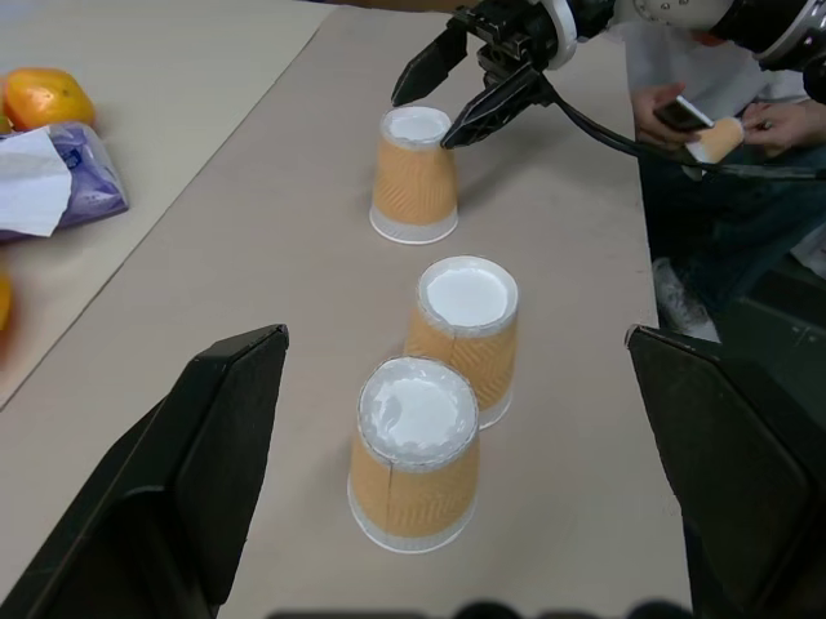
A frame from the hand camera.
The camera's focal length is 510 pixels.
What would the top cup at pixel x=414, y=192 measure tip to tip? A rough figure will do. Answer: 0.10 metres
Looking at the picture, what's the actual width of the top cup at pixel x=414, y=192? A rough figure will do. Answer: 0.06 metres
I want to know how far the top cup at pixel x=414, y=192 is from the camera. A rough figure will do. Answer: 0.37 metres
